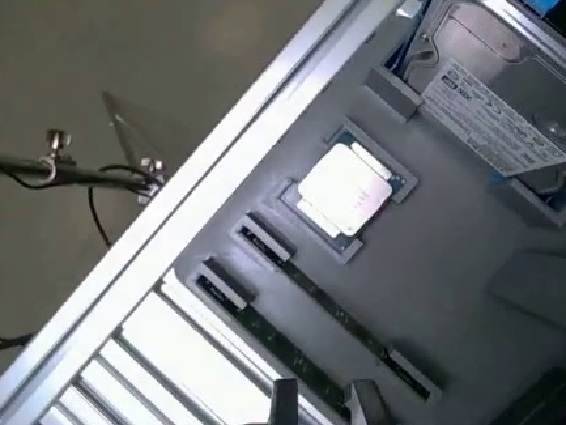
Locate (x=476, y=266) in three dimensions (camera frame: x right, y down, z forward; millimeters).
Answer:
(110, 30, 292)

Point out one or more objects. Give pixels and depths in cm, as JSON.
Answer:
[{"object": "thin green ram", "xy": [337, 314], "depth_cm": 28.7}]

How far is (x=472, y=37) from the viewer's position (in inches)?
6.97

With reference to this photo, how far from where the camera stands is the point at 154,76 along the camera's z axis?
118.8 cm

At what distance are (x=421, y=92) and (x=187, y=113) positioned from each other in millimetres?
973

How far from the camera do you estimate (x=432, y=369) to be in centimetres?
29.4

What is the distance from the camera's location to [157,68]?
1.19m

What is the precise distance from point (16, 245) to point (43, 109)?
1.075ft

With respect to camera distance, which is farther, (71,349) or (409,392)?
(71,349)

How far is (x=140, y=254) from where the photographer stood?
12.66 inches

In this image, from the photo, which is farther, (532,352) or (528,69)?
(532,352)

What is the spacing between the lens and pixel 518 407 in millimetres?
258

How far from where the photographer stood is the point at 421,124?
0.30 metres

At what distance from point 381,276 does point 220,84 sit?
953 mm

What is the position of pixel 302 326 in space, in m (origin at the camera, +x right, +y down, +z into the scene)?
(0.012, 0.066, 0.302)

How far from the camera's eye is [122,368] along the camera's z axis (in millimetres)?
320

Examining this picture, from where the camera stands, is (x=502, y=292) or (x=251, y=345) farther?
(x=251, y=345)

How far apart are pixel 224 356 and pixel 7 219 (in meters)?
1.09
